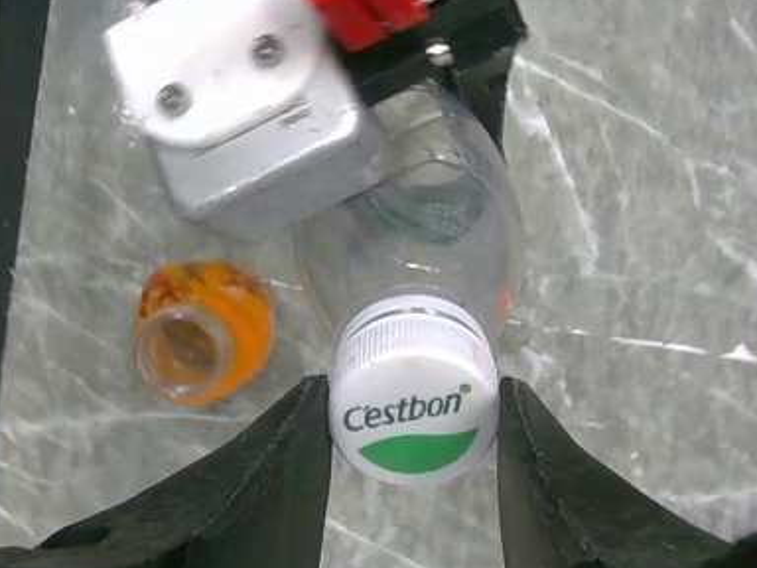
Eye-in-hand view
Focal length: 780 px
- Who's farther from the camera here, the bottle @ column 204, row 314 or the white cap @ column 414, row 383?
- the bottle
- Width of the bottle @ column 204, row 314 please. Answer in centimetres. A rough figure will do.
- 6cm
